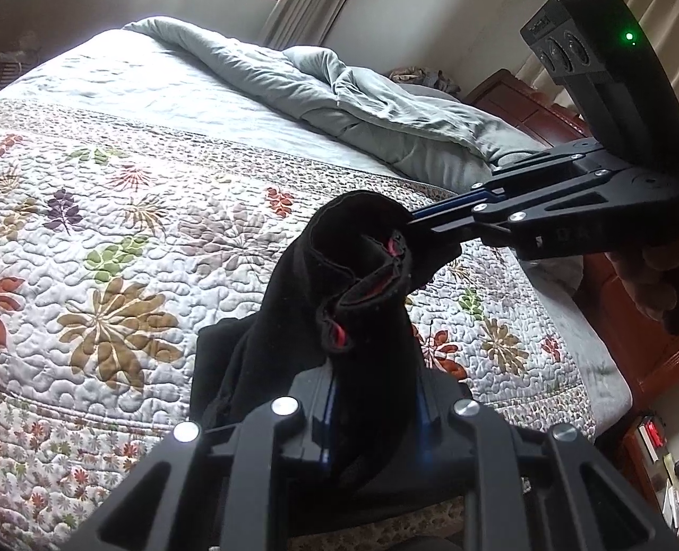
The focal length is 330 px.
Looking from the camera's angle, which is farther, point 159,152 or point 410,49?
point 410,49

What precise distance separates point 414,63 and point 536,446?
7.901 ft

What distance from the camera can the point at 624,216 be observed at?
8.2 cm

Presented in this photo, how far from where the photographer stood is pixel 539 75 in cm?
119.1

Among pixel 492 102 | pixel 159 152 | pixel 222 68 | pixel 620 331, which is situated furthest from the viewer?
pixel 492 102

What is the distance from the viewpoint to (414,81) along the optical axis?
6.025 feet

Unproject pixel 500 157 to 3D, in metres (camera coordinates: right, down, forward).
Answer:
(0.542, -0.404, 0.962)

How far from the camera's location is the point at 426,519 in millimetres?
279

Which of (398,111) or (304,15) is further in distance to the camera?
(304,15)

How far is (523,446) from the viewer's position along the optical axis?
0.07 metres

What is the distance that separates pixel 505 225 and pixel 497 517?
117mm

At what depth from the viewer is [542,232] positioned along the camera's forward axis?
0.11 metres

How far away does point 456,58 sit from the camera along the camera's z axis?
6.196 feet

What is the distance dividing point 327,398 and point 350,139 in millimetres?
995

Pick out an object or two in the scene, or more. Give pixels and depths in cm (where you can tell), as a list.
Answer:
- pants (357, 290)
- rumpled grey duvet (373, 95): 101.9 cm
- red-brown wooden headboard (522, 99): 137.3 cm

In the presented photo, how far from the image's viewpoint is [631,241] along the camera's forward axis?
8.4 cm

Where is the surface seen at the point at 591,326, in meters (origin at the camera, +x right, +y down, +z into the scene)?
(0.899, 0.193, 0.907)

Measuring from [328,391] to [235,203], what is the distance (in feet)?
1.64
